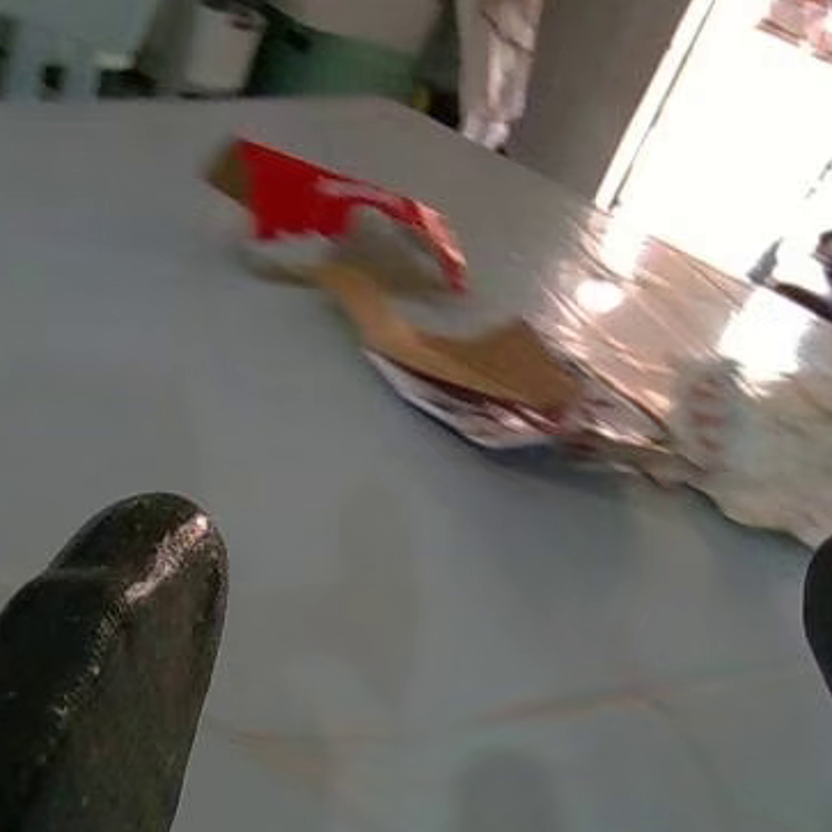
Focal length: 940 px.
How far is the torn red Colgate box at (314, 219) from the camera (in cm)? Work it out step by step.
True span ≈ 12.7 cm
Endpoints: (207, 180), (466, 275)
Span in pixels = √((466 - 207)² + (275 - 180)²) = 276 px
Depth = focal length × true span / span in pixels = 940 × 12.7 / 276 = 43.3 cm
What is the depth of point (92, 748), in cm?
6.6
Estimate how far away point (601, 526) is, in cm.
33.7
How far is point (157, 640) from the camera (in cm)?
8.1
